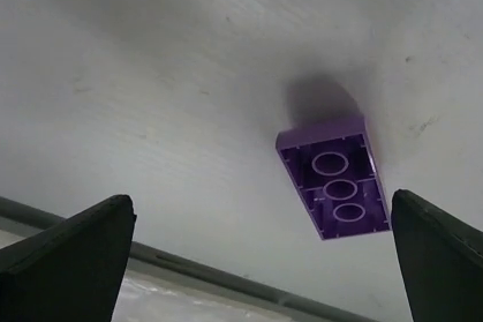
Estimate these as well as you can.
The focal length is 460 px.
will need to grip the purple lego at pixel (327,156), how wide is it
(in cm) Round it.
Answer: approximately 3 cm
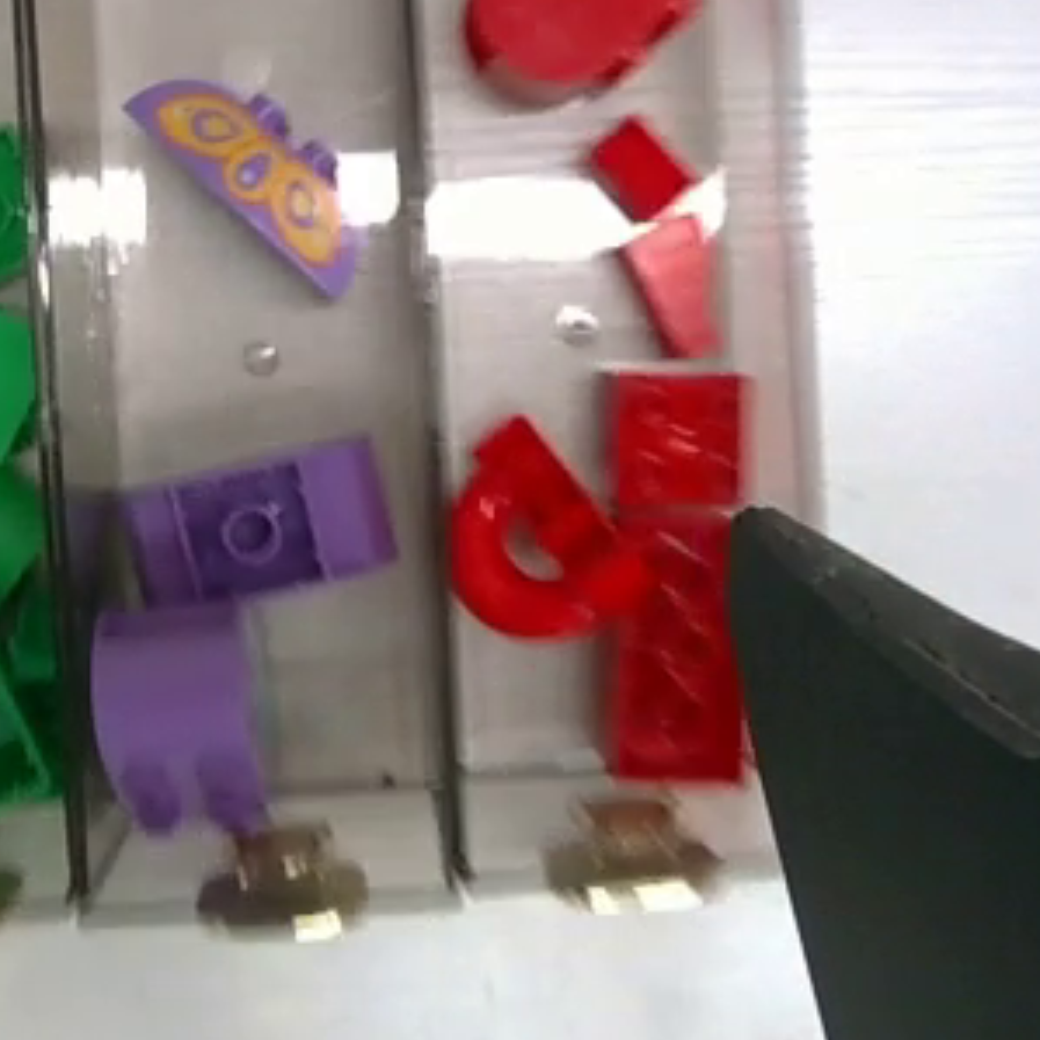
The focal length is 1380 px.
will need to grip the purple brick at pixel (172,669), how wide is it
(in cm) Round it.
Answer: approximately 3 cm
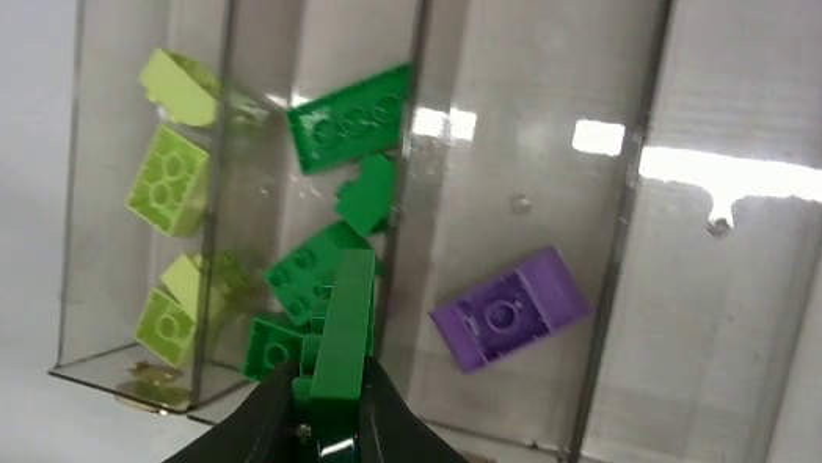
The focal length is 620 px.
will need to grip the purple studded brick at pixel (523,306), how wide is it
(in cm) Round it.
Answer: approximately 3 cm
